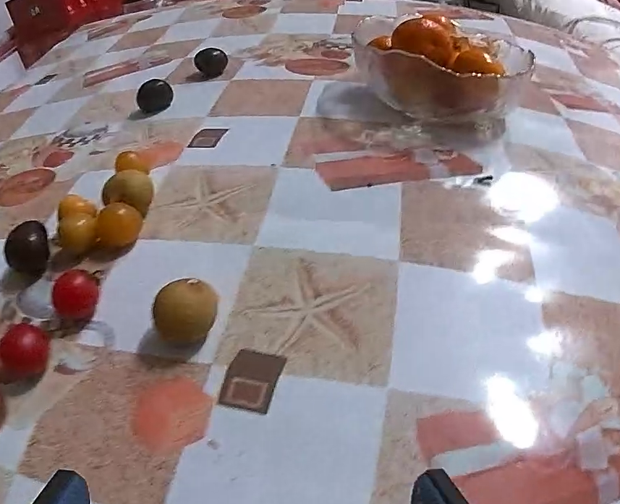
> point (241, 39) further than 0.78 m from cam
No
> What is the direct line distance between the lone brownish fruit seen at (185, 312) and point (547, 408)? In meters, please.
0.140 m
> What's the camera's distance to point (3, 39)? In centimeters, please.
183.2 cm
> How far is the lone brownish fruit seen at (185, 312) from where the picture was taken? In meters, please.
0.155 m
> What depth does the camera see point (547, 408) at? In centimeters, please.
14.3 cm
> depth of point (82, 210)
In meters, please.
0.209 m
